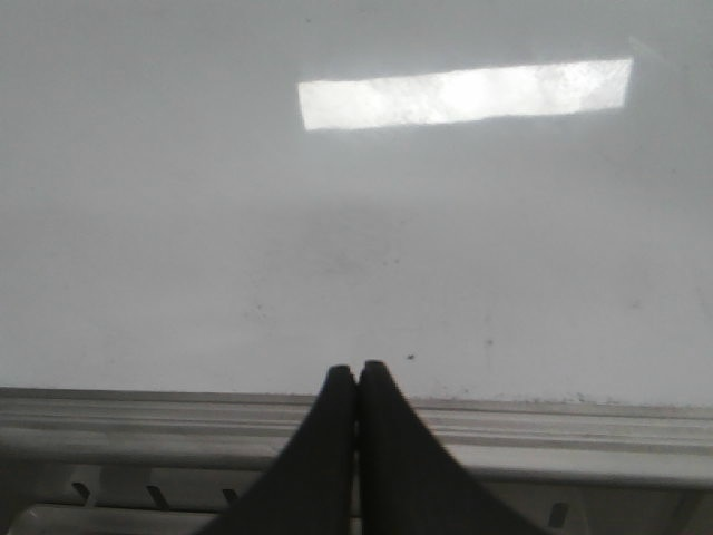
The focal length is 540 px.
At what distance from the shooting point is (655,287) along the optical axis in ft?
0.599

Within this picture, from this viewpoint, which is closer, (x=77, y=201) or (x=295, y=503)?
(x=295, y=503)

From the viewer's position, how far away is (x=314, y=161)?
191 mm

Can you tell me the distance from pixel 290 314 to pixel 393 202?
53 millimetres

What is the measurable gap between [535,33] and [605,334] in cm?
10.4

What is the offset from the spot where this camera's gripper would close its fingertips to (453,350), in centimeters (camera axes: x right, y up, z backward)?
(3.1, -0.1, -7.0)

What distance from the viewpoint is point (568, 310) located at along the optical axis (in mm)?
185

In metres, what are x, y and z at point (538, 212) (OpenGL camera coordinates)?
(0.060, 0.015, -0.185)

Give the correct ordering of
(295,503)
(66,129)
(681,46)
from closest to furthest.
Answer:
(295,503)
(681,46)
(66,129)

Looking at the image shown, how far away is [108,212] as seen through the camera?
19.8 cm

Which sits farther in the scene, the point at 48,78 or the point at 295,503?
the point at 48,78

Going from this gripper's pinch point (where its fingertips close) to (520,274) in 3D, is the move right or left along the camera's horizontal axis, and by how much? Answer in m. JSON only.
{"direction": "right", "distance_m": 0.054}

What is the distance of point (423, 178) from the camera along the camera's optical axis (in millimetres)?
188

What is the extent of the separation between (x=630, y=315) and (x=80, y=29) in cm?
21.6

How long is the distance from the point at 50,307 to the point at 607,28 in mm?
215

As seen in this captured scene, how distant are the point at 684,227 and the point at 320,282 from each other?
0.403 feet

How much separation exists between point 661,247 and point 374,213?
9.6 cm

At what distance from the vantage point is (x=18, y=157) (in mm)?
197

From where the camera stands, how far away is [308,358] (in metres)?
0.190

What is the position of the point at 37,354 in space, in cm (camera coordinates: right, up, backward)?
(-11.6, -3.6, -19.8)

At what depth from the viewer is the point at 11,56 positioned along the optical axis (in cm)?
19.9

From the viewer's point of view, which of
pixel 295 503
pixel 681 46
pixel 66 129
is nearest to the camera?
pixel 295 503

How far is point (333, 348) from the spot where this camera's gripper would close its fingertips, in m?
0.072

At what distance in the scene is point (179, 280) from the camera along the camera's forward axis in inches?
7.64

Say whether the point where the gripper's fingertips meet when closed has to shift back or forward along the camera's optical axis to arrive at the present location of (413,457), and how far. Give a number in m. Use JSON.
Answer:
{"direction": "back", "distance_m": 0.040}

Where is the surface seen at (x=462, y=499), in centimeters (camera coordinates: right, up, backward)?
(1.2, -3.0, -6.7)
